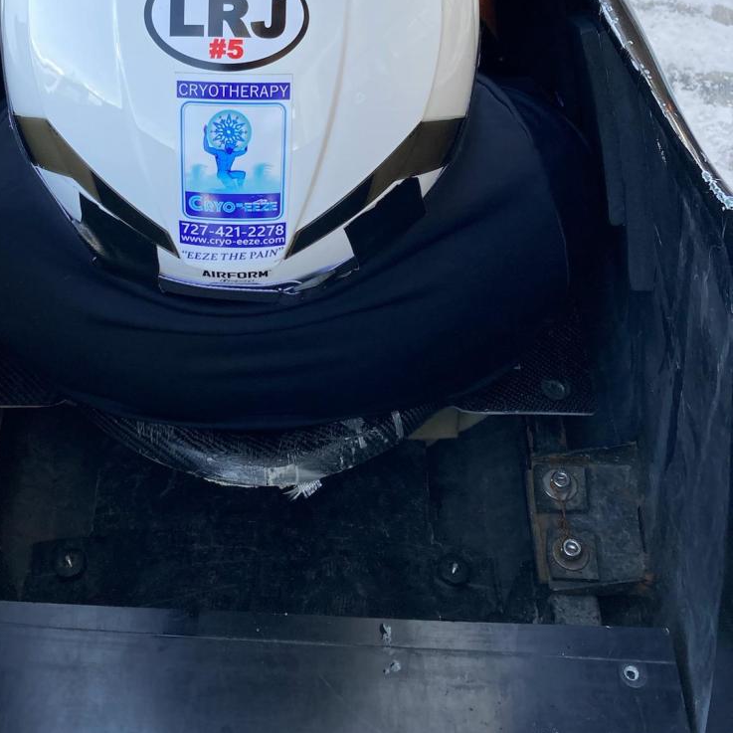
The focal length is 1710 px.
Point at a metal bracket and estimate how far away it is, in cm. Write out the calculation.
Location: (588, 520)
Edges: (580, 454), (596, 592)
Apparent size = √((596 − 580)² + (592 − 454)²) = 139 px
Physical size ≈ 10.4 cm
Depth = focal length × physical size / apparent size = 1710 × 10.4 / 139 = 127.9 cm
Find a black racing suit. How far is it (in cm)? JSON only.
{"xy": [306, 336], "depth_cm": 116.7}
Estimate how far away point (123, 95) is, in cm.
114.4
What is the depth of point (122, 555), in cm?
135.4
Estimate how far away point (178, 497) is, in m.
1.386
